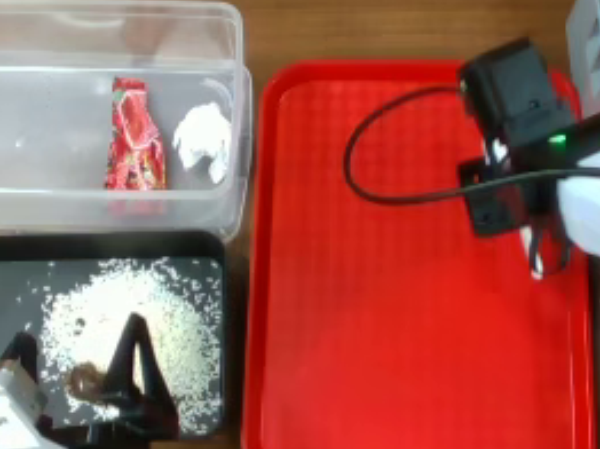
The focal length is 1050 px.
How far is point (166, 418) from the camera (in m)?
0.71
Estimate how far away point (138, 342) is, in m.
0.73
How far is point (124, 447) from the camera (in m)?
0.70
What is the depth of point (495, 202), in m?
0.83
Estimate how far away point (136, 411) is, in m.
0.69
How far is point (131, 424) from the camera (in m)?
0.71
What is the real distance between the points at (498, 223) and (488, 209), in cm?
1.3
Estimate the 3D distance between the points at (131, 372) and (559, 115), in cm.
33.4
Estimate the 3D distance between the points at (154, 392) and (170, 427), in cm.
2.9
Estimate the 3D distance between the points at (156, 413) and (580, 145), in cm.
32.8
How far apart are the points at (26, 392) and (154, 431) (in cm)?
11.4
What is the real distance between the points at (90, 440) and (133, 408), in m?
0.04
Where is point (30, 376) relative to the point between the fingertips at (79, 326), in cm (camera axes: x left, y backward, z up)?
4.0, -1.5, -3.7
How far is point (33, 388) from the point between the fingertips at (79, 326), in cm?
6.2
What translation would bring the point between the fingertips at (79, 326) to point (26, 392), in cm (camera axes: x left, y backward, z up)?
4.2, -1.1, -4.9
